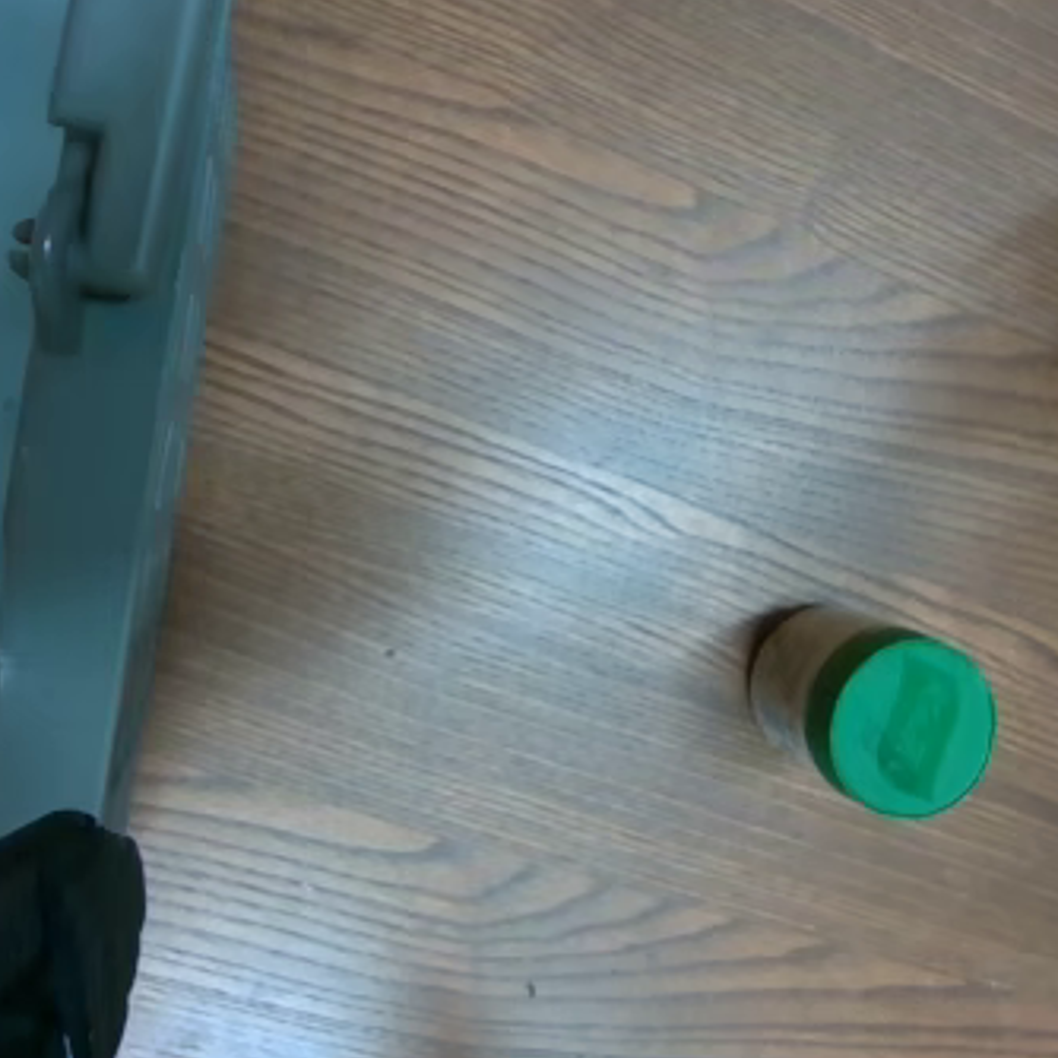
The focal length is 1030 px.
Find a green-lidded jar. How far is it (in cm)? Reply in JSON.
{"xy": [875, 704], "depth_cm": 36.1}
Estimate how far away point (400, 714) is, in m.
0.410
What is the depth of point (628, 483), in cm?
42.5
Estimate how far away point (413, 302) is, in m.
0.403
